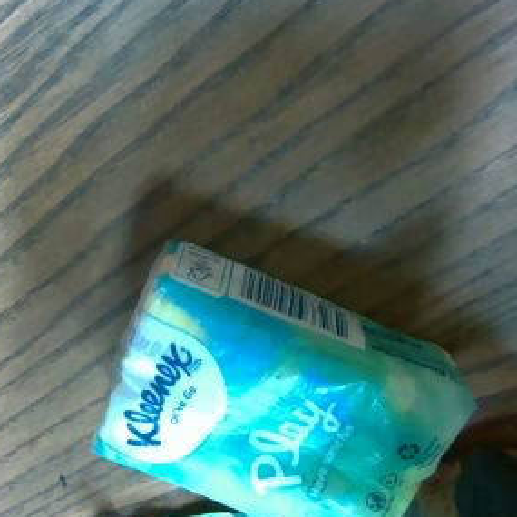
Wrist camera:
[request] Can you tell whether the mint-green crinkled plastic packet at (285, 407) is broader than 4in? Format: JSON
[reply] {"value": false}
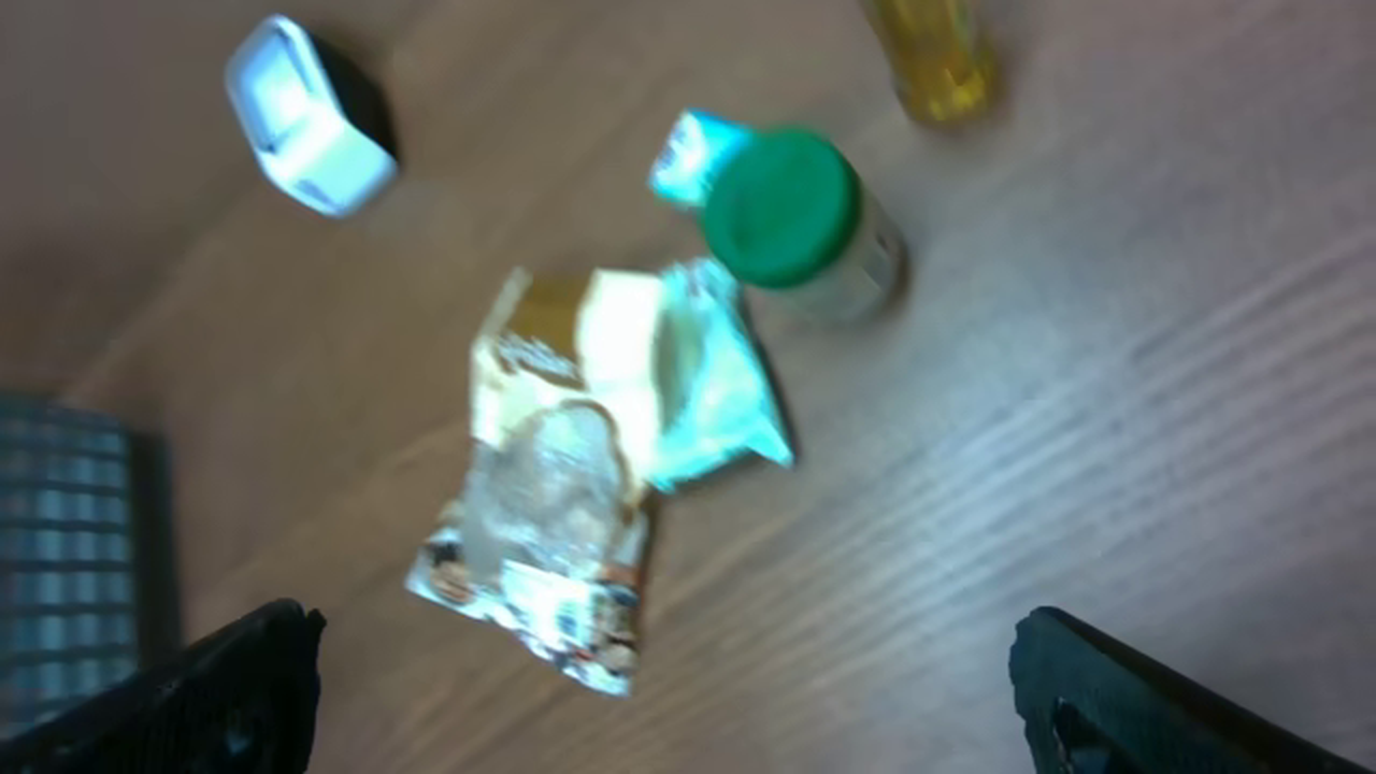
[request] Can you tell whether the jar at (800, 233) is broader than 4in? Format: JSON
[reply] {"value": false}
